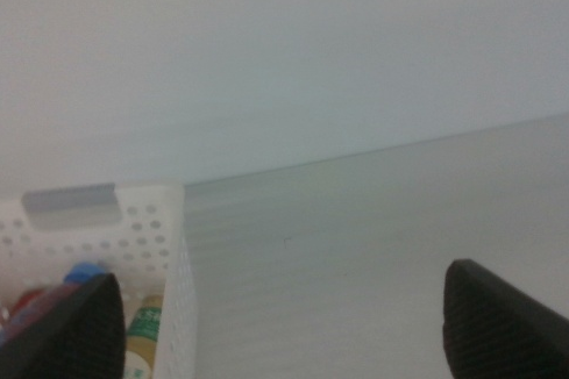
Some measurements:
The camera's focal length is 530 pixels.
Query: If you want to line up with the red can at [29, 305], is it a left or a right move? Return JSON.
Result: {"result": "left"}
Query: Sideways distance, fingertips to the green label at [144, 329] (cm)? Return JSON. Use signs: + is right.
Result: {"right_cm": -10}
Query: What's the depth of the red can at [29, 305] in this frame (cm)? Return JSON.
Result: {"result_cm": 40}
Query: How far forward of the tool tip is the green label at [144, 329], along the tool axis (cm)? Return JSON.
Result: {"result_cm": 24}
